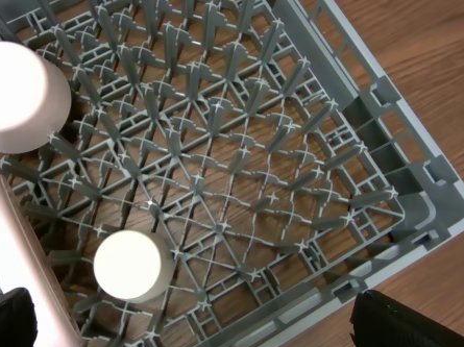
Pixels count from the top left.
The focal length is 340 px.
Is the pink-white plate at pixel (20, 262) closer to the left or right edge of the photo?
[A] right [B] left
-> B
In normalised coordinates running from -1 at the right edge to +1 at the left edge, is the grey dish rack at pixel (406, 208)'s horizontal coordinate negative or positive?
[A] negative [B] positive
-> A
